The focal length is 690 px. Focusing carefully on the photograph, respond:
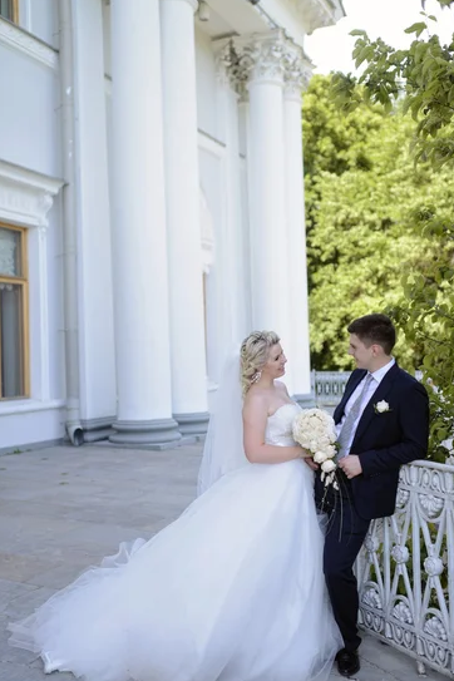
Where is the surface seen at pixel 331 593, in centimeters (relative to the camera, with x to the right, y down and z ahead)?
(54, 130, 354)

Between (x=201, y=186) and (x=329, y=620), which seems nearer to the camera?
(x=329, y=620)

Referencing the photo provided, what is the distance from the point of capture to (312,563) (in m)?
3.67

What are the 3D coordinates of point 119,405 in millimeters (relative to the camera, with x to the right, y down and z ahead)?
(-1816, 1105, 11739)

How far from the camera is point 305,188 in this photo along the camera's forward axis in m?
29.4

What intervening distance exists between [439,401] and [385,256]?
23.8 m

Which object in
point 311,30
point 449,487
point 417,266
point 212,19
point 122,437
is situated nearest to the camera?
point 449,487

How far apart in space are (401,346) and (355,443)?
2187 cm

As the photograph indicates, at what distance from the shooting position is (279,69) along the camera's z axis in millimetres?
18166

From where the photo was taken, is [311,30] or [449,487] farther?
[311,30]

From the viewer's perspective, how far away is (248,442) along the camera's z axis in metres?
3.80

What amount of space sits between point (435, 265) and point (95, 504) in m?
4.60

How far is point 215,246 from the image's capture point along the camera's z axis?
18.3 meters

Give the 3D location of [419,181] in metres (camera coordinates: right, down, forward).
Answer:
(7.48, -6.19, 27.07)

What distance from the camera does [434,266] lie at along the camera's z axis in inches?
168

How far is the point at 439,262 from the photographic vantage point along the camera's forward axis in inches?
167

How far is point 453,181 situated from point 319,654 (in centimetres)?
2502

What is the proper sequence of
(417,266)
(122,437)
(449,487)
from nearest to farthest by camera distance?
(449,487)
(122,437)
(417,266)

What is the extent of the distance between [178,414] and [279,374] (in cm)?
877

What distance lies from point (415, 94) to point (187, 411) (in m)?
9.37

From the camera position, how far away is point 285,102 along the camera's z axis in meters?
19.9

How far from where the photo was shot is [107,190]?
505 inches

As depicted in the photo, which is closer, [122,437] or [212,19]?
[122,437]
